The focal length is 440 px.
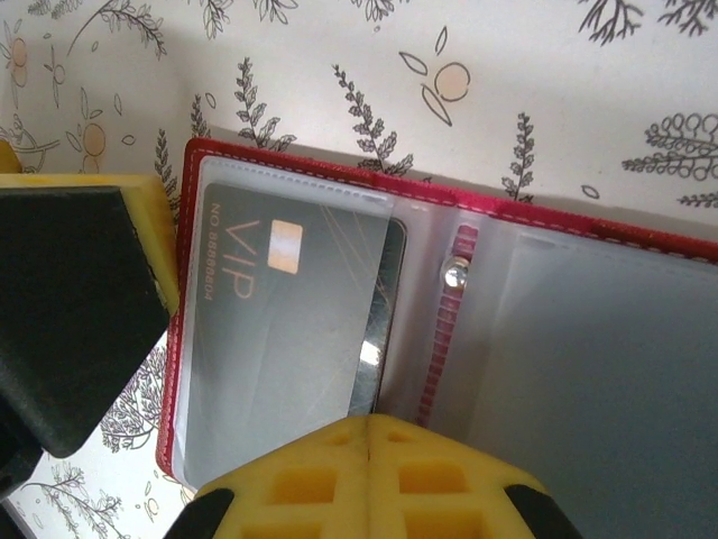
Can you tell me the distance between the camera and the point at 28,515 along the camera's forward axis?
0.210 m

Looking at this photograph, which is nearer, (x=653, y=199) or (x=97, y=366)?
(x=653, y=199)

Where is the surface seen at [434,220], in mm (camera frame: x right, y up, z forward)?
(14, 10, 87)

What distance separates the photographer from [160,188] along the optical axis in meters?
0.117

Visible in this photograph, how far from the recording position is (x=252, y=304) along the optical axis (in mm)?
109

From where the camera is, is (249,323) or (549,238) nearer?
(549,238)

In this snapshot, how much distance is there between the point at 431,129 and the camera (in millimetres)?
89

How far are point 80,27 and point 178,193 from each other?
7.2cm

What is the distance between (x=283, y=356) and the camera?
107 millimetres

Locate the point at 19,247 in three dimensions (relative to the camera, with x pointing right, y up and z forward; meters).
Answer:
(-0.060, 0.004, 0.076)

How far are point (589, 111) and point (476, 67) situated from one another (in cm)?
2.2

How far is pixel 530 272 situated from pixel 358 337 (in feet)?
0.127

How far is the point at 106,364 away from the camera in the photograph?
0.096 meters

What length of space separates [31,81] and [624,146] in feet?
0.650

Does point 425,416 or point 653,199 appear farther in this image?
point 425,416

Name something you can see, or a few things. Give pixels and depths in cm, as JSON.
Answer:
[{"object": "nearly pocketed credit card", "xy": [281, 326], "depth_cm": 10.7}, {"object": "open card holder", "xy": [595, 337], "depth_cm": 7.6}]

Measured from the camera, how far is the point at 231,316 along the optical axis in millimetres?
113

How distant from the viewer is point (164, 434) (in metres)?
0.139
